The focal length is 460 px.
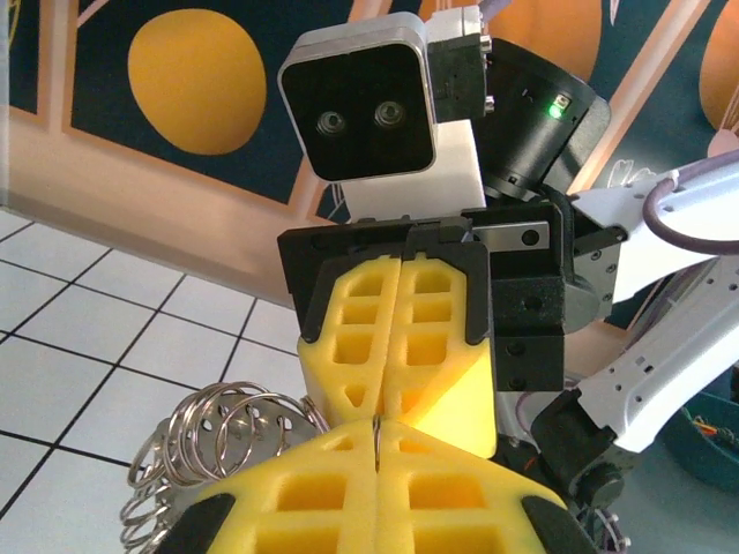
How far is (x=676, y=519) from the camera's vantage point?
57.3cm

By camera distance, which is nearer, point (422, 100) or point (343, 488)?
point (343, 488)

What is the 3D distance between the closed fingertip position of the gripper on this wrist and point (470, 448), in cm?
3.0

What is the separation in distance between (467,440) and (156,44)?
634 mm

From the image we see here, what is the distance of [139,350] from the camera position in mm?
477

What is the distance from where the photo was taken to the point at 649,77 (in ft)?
1.88

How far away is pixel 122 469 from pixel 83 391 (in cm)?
9.1

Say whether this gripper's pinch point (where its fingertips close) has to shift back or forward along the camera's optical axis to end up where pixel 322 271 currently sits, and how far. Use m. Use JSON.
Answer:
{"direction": "forward", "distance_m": 0.051}

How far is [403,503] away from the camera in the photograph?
0.206 ft

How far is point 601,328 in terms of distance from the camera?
2.472 feet

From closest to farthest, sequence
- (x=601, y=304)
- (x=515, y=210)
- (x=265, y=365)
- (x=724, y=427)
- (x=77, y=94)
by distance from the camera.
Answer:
(x=515, y=210) < (x=601, y=304) < (x=265, y=365) < (x=77, y=94) < (x=724, y=427)

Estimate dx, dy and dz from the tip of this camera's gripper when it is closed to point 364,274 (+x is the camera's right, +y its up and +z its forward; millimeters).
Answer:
(-2, 36, 44)

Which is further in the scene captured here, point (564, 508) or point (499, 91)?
point (499, 91)

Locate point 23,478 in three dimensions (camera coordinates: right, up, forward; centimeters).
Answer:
(-25.5, -14.8, 33.6)

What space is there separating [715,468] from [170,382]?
0.73 meters

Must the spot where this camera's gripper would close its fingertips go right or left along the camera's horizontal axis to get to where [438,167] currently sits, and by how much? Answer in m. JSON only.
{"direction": "right", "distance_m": 0.023}

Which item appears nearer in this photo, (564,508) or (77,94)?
(564,508)

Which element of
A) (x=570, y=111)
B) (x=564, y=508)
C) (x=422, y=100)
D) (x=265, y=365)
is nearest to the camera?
(x=564, y=508)

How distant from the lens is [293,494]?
73 millimetres

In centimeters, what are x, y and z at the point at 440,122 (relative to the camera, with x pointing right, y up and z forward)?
(2.3, 4.9, 14.3)

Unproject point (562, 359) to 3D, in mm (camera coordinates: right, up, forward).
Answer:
(70, -29, 164)

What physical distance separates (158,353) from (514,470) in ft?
1.33

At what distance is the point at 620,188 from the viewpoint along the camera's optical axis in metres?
0.29

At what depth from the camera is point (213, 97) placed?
59.5cm

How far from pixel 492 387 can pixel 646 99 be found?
634 mm

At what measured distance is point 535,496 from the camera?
64 millimetres
